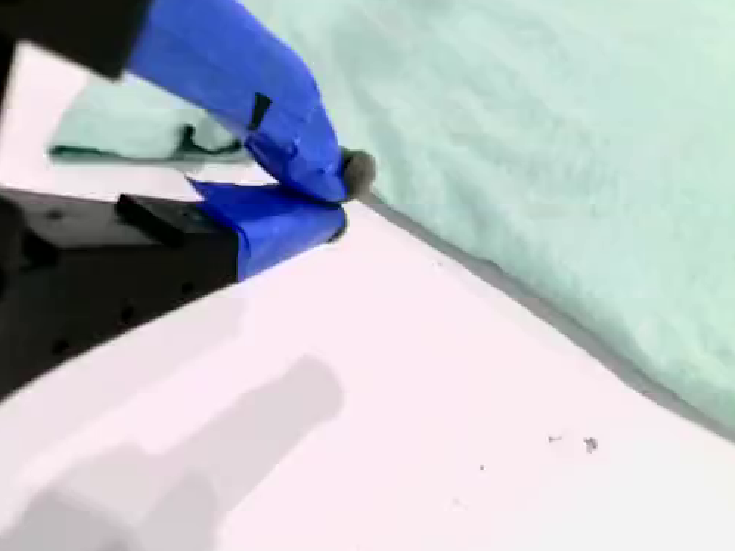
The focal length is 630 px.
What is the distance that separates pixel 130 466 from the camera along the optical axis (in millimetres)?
173

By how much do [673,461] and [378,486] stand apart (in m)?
0.067

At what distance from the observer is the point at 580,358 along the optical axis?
0.162 meters

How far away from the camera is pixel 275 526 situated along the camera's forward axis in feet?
0.513

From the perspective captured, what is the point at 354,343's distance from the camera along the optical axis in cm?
17.8

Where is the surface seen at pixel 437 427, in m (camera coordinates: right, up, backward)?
(0.018, -0.041, -0.160)

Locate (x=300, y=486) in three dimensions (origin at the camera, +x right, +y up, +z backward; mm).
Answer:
(-16, -56, -160)

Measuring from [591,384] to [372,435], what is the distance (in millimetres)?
56

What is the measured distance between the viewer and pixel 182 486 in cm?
16.7

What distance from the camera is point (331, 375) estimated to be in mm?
174

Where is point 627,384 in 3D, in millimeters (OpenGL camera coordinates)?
(64, -29, -156)

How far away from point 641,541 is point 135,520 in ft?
0.382

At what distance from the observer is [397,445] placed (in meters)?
0.160

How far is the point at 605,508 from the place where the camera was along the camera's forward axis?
5.59 inches

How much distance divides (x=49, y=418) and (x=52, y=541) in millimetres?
36

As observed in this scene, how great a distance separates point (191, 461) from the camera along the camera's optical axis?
170mm

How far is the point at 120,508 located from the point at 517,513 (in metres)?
0.096
